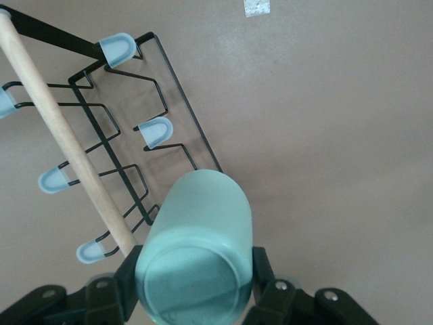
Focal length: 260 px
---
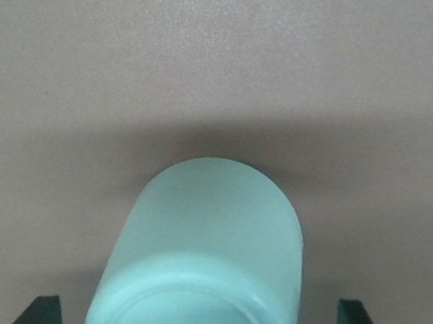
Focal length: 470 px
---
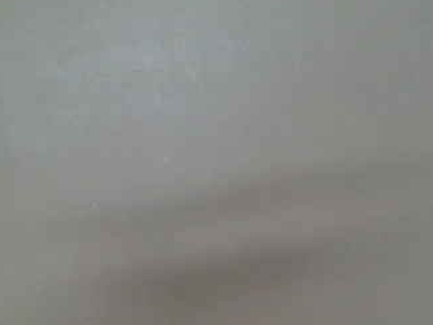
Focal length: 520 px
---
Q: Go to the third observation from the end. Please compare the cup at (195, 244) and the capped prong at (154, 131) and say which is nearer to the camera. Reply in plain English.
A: For the cup at (195, 244) versus the capped prong at (154, 131), closer to the camera is the cup.
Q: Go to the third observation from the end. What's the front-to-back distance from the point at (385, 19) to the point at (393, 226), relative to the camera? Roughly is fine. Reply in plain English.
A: Relative to the camera, the point at (393, 226) is deeper than the point at (385, 19) by 0.06 m.
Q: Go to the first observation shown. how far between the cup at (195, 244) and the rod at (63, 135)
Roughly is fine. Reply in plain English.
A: Measured point to point, the cup at (195, 244) and the rod at (63, 135) are 0.13 m apart.
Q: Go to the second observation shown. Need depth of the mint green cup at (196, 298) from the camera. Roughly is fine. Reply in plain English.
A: The distance from the camera to the mint green cup at (196, 298) comes out to 0.12 m.
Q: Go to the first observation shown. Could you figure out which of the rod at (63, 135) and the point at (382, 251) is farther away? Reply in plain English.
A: Between the point at (382, 251) and the rod at (63, 135), the one that lies farther from the camera is the point at (382, 251).
